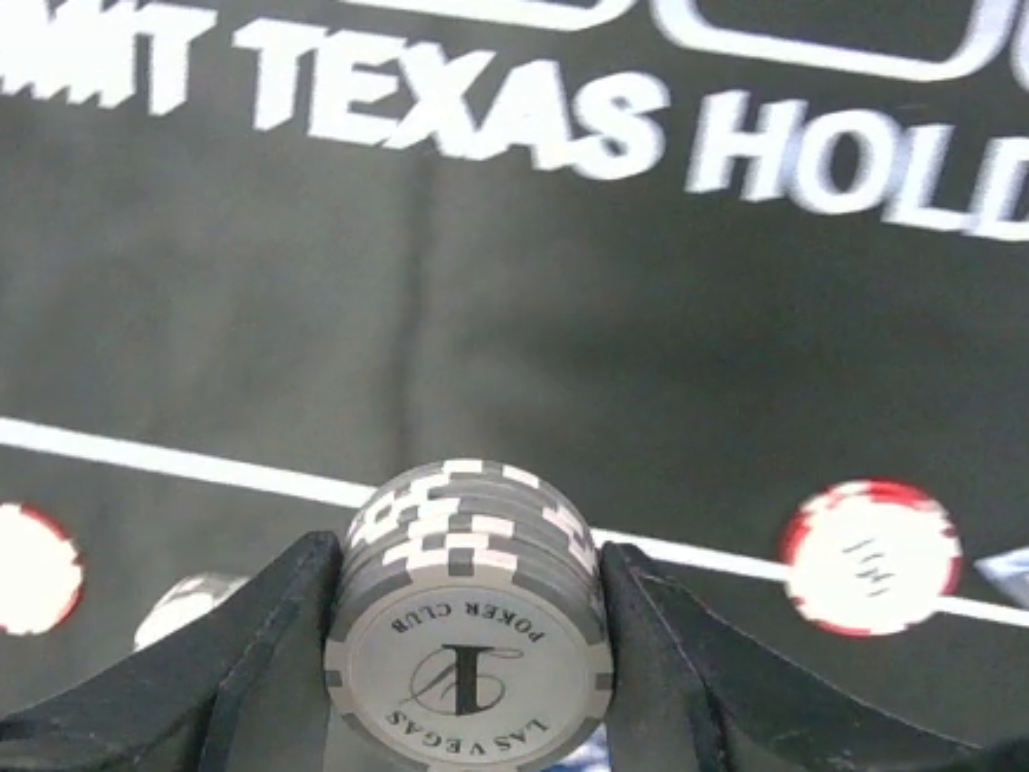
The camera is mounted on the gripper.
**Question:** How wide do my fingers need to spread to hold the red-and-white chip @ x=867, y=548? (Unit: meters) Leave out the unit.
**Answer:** 0.043

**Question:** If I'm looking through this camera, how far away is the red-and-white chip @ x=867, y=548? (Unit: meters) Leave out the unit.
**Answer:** 0.234

